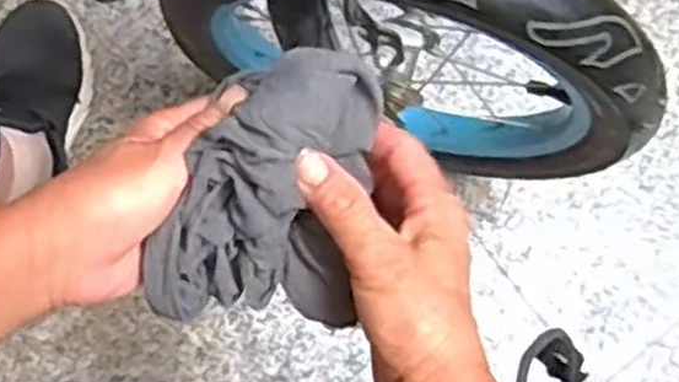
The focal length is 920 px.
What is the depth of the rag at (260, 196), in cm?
40.3
